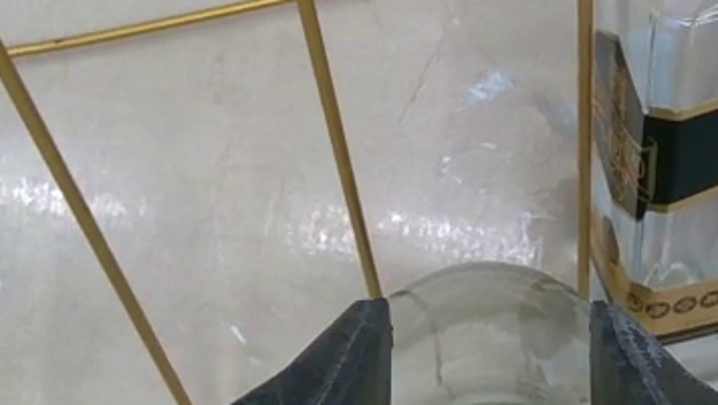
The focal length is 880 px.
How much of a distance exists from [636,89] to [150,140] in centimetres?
23.4

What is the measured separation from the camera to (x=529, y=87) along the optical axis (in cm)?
40.5

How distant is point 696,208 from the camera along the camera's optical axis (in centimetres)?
27.6

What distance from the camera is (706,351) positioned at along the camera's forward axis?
1.099 feet

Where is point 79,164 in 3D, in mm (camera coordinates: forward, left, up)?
(411, 121, 17)

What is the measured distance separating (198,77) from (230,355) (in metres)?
0.126

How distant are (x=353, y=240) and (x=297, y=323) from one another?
0.147ft

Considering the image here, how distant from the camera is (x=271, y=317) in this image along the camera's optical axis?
0.403 m

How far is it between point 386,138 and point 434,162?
0.025 m

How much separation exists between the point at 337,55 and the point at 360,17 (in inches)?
0.81

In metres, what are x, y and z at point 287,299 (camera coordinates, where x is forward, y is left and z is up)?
(0.404, 0.031, -0.044)

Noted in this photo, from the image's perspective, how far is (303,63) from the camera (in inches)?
16.13

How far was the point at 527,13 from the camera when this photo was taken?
407 mm

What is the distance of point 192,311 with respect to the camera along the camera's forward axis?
405 mm

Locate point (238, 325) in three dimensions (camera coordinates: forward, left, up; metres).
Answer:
(0.404, 0.052, -0.055)

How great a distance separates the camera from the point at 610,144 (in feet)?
0.945

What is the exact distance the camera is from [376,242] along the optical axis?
0.403 meters

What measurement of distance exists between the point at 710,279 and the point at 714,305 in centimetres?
1.7
